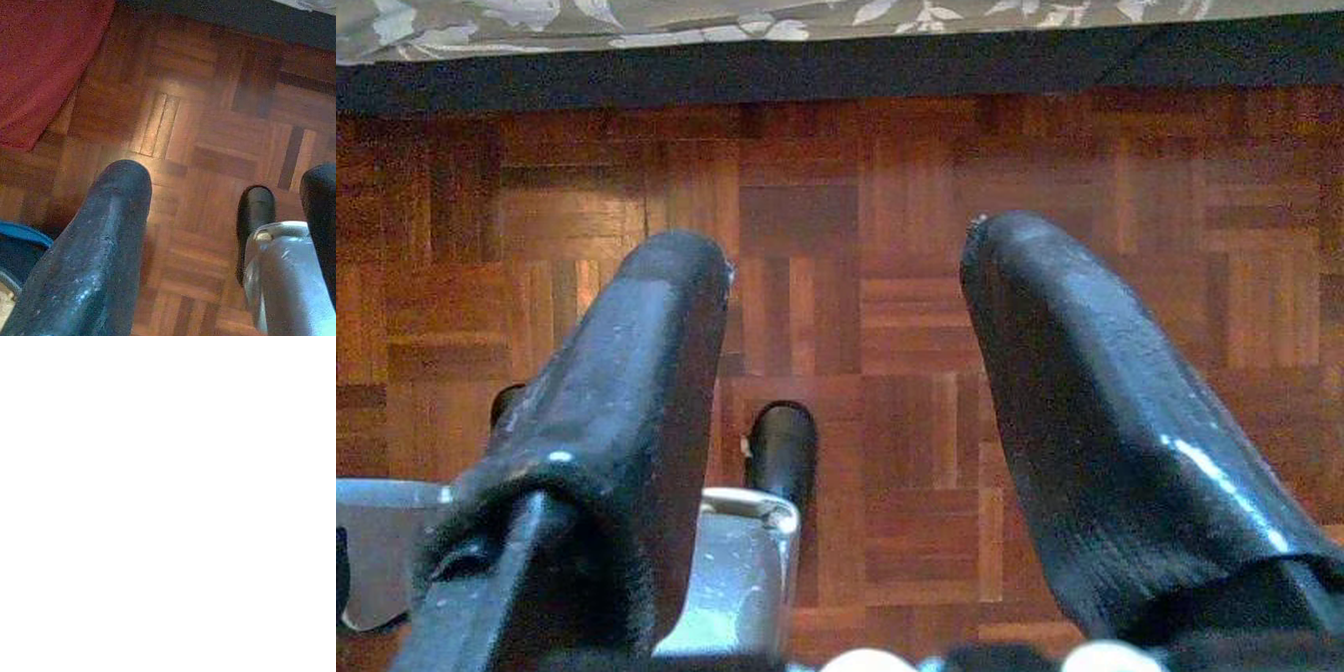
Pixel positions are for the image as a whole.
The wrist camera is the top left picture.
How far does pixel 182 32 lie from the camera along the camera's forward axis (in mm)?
659

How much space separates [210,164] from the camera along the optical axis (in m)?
0.659

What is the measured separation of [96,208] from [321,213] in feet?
0.191

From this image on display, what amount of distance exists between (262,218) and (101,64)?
43.4cm

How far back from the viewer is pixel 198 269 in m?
0.666

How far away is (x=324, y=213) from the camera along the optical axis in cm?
8.4

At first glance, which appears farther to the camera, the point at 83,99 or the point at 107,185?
the point at 83,99

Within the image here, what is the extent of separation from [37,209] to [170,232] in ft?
0.904

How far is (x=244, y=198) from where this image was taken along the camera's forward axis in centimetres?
63.9

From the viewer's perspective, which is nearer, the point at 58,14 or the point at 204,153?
the point at 58,14

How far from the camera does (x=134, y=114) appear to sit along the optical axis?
67.7 centimetres

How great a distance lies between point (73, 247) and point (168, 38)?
25.98 inches

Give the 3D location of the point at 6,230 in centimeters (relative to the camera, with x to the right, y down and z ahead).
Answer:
(-24.7, 9.6, 54.2)

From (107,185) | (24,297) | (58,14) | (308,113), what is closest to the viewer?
(24,297)

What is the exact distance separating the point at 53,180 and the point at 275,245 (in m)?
0.534

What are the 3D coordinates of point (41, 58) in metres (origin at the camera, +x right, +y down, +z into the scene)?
(-0.202, -0.176, 0.553)

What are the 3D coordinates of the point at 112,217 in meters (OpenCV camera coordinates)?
(-0.011, 0.010, 0.069)

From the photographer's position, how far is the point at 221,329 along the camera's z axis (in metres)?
0.666

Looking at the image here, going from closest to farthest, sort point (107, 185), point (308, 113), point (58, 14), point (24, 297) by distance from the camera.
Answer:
point (24, 297)
point (107, 185)
point (58, 14)
point (308, 113)

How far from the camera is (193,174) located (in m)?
0.664

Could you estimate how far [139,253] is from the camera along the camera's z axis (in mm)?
86

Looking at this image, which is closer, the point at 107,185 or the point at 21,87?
the point at 107,185

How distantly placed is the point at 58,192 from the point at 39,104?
183 millimetres
